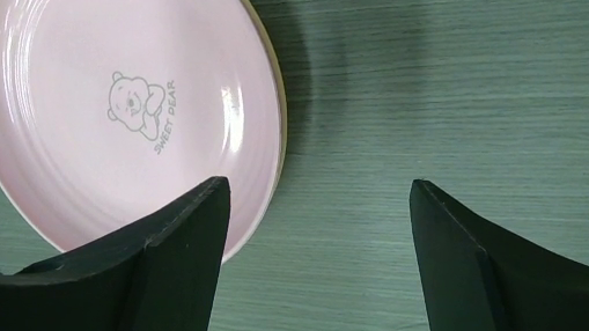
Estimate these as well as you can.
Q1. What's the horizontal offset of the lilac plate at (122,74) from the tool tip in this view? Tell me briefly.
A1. For the lilac plate at (122,74): 112 mm to the left.

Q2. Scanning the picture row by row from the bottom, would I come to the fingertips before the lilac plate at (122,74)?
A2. Yes.

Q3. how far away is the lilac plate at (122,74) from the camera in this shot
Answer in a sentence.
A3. The depth is 254 mm.

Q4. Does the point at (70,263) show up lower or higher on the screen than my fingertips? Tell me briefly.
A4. The point at (70,263) is lower in the camera image.

